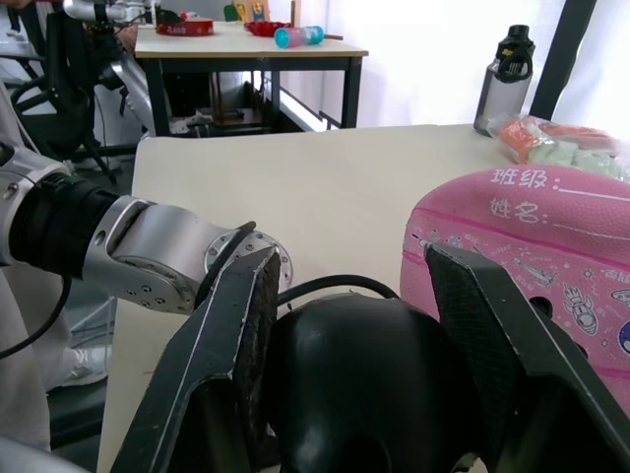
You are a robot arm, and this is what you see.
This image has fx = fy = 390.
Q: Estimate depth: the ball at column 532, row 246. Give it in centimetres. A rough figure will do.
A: Around 22 cm
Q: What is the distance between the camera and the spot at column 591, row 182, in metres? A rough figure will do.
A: Around 0.20 m
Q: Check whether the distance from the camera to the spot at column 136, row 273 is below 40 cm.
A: Yes
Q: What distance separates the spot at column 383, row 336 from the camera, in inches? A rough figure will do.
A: Around 3 in
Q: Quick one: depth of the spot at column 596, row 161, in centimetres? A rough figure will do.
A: Around 55 cm
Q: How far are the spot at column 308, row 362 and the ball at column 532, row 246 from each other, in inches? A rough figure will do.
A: Around 8 in
